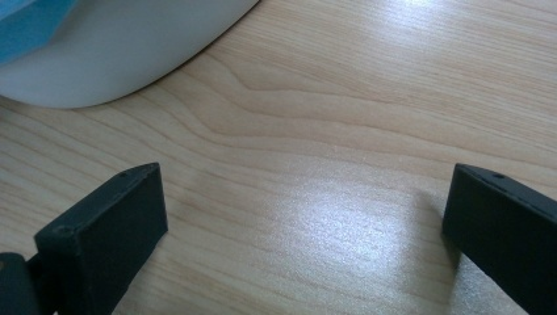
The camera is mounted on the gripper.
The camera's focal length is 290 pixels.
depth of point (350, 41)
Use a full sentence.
Point (350, 41) appears at a camera distance of 13.4 centimetres.
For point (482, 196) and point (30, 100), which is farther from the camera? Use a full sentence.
Comparing point (482, 196) with point (30, 100), the object at greater depth is point (30, 100).
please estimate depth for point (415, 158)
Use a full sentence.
Point (415, 158) sits 10.8 centimetres from the camera.
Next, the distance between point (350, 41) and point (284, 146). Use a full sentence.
Point (350, 41) and point (284, 146) are 6.4 centimetres apart.
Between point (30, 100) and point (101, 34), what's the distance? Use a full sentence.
Point (30, 100) and point (101, 34) sit about 4.6 centimetres from each other.
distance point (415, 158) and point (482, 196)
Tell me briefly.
Straight-line distance, point (415, 158) to point (482, 196): 3.7 centimetres.
